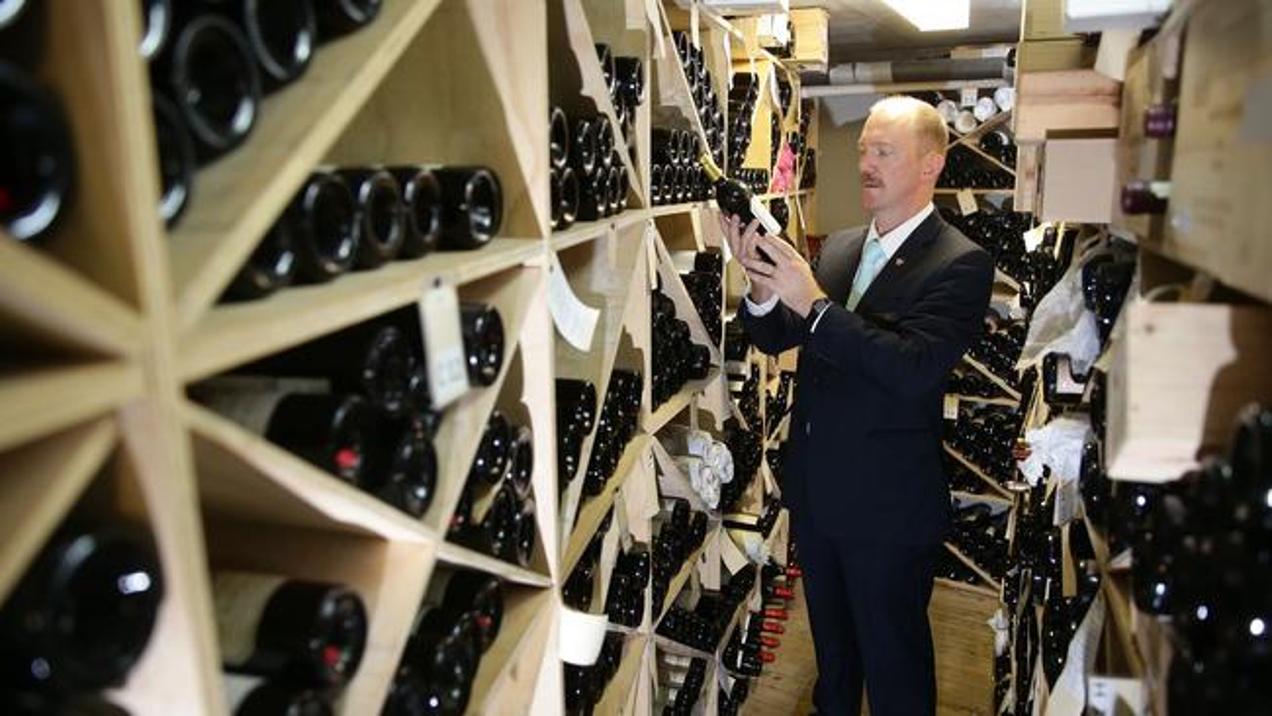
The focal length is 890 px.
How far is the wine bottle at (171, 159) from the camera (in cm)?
68.0
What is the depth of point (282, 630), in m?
0.887
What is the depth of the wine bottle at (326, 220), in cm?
89.5
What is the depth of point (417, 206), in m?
1.075
